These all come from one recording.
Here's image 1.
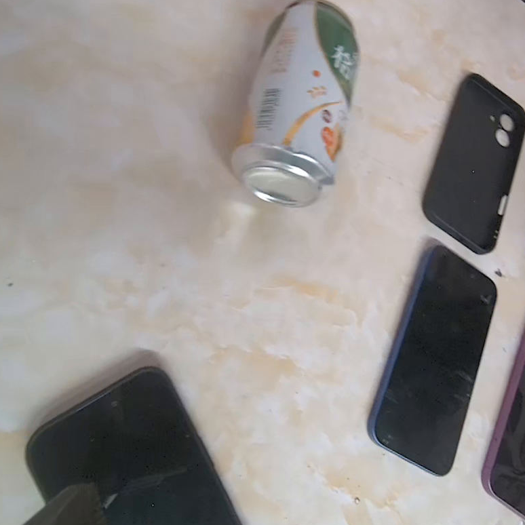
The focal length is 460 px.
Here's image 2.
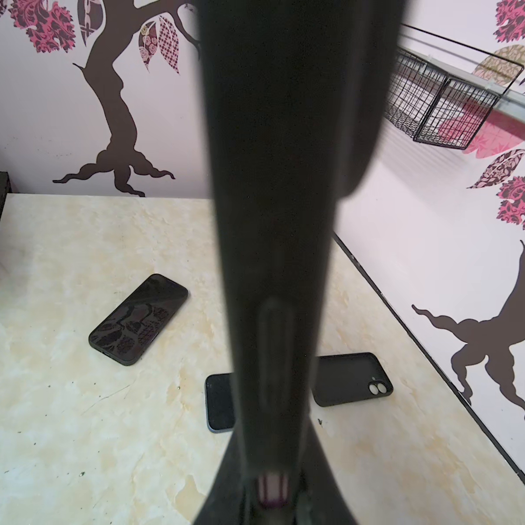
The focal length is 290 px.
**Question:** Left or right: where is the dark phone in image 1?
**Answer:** Right.

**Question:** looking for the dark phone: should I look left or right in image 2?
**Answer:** Left.

